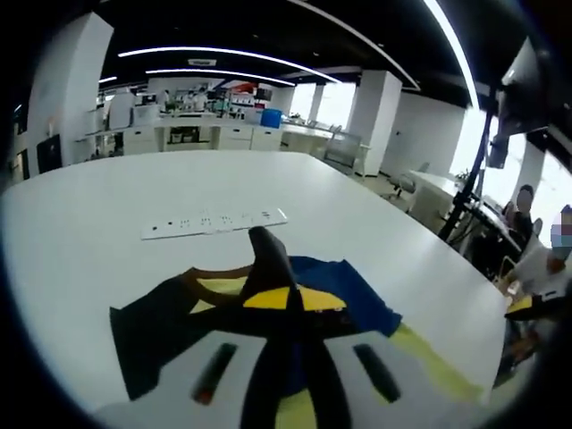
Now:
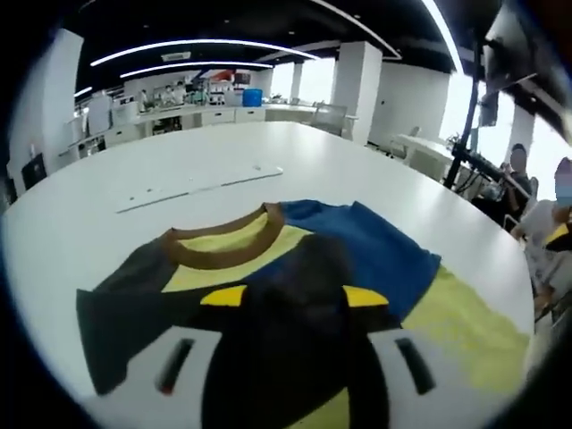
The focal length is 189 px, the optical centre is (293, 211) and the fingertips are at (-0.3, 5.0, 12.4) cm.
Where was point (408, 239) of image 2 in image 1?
[378, 299]
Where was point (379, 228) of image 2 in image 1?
[357, 287]
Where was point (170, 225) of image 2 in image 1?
[191, 264]
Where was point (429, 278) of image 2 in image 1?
[388, 332]
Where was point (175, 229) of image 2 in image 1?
[196, 268]
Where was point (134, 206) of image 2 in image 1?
[157, 236]
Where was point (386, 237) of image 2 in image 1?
[362, 295]
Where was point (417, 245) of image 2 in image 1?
[384, 304]
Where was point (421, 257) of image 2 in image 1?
[386, 315]
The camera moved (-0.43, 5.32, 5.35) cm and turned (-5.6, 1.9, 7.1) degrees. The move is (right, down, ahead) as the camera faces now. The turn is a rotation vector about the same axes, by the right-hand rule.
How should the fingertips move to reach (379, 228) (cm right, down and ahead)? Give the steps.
In image 1: (357, 287)
Lens distortion: too large to triangulate
Estimated depth: about 20.8 cm
Right of the camera: about 10.2 cm
Down from the camera: about 2.0 cm
From the fingertips = (right, down, depth) - fingertips = (10.2, 2.0, 20.8) - (-0.3, 5.0, 12.4) = (10.5, -3.0, 8.4) cm
Between the fingers? no
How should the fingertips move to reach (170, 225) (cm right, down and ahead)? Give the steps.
In image 1: (191, 264)
Lens distortion: too large to triangulate
Estimated depth: about 18.7 cm
Right of the camera: about -14.4 cm
Down from the camera: about 1.7 cm
From the fingertips = (right, down, depth) - fingertips = (-14.4, 1.7, 18.7) - (-0.3, 5.0, 12.4) = (-14.1, -3.3, 6.3) cm
Between the fingers? no
